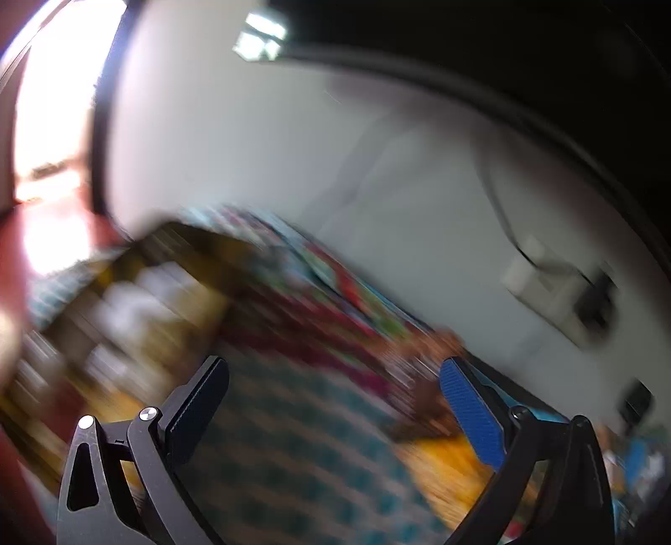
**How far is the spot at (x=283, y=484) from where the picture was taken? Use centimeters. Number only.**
15.0

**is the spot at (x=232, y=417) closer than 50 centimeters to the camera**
Yes

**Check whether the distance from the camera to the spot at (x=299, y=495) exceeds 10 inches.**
No

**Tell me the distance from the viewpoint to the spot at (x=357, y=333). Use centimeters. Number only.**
31.1

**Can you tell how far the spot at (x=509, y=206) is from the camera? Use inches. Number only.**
10.6

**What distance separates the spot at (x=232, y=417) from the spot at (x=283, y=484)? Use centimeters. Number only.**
6.9

